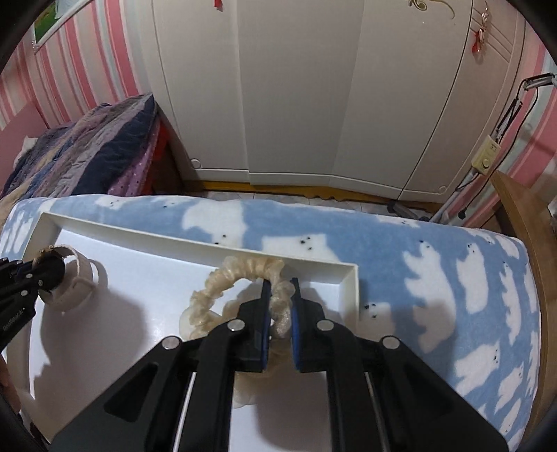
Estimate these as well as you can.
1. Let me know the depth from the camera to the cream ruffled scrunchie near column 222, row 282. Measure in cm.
11 centimeters
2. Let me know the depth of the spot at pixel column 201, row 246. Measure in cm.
13 centimeters
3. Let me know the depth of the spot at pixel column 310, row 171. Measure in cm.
100 centimeters
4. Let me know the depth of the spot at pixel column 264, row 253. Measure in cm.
12 centimeters
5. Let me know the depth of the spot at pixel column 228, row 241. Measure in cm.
16 centimeters
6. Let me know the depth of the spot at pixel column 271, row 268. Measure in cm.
12 centimeters
